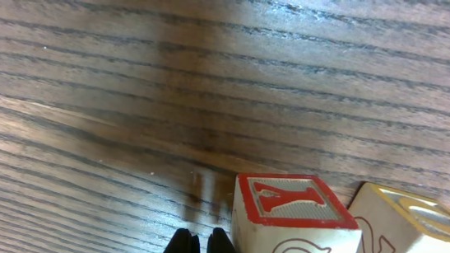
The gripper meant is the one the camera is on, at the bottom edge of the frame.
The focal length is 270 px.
The cube @ 295,231 right of the gripper?
A: No
B: Yes
B
